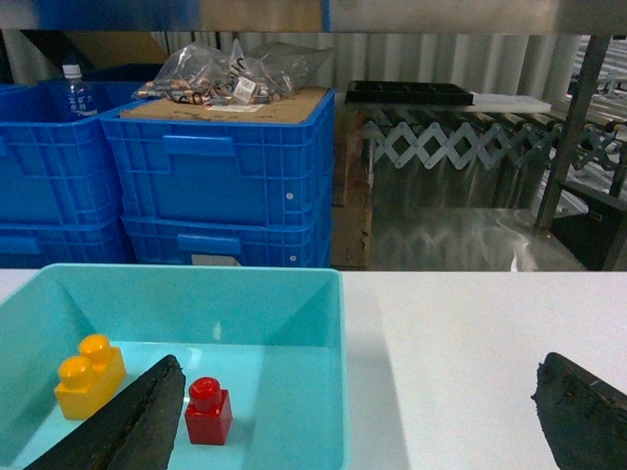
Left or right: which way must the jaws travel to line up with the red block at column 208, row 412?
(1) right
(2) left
2
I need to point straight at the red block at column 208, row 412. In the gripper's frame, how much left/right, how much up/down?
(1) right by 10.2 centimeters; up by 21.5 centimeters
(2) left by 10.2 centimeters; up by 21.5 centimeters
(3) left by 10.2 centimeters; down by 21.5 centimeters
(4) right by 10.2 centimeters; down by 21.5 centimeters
3
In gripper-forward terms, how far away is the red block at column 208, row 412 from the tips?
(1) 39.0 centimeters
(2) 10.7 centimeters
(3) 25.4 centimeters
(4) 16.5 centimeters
4
